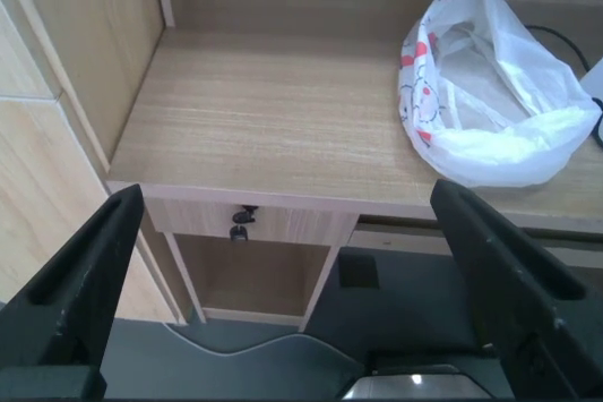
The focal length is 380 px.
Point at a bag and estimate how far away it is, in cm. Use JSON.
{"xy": [488, 92], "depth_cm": 53.5}
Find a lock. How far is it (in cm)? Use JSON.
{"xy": [242, 221], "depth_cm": 48.1}
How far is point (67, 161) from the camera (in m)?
0.43
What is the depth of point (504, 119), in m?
0.50
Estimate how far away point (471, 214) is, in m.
0.11
